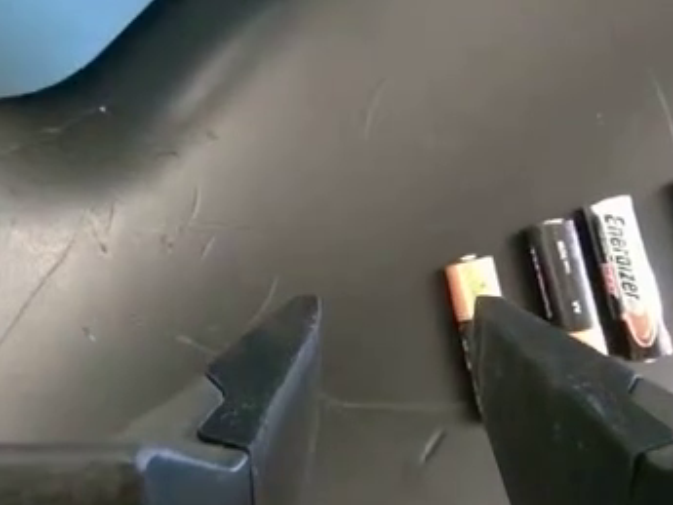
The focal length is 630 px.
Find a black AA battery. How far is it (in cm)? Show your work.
Location: (558, 262)
Edge pixels: (543, 294), (590, 282)
Apparent span = √((590 - 543)² + (294 - 282)²) = 49 px
Real span ≈ 1.5 cm
Depth = focal length × real span / apparent span = 630 × 1.5 / 49 = 19.3 cm
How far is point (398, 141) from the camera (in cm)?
19.1
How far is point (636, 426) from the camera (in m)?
0.063
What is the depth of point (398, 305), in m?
0.184
